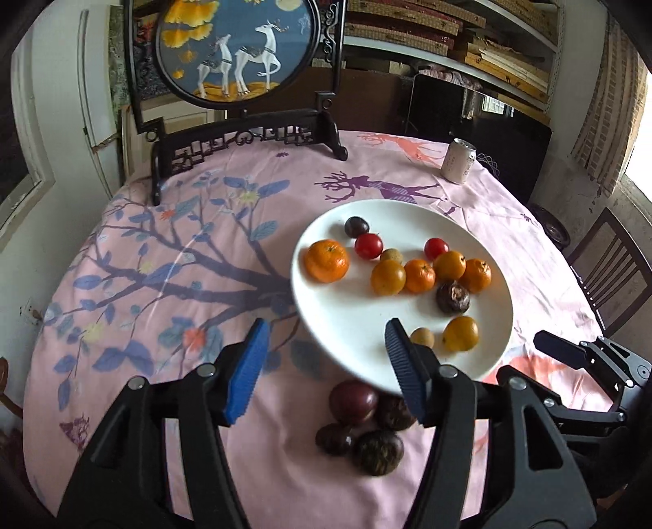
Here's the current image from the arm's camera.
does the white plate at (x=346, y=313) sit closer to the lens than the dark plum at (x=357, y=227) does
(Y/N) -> Y.
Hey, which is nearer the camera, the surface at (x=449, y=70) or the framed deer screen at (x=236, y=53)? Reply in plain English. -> For the surface at (x=449, y=70) versus the framed deer screen at (x=236, y=53), closer to the camera is the framed deer screen at (x=236, y=53).
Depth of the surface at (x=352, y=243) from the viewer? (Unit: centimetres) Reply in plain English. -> In this image, the depth of the surface at (x=352, y=243) is roughly 30.2 centimetres.
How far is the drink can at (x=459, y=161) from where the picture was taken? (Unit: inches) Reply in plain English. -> Relative to the camera, the drink can at (x=459, y=161) sits at a depth of 17.2 inches.
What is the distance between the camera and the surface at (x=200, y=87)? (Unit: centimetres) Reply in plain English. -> In camera coordinates, the surface at (x=200, y=87) has a depth of 31.4 centimetres.
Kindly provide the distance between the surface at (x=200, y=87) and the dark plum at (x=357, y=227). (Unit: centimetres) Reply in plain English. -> A string stretched from the surface at (x=200, y=87) to the dark plum at (x=357, y=227) would measure 35.9 centimetres.
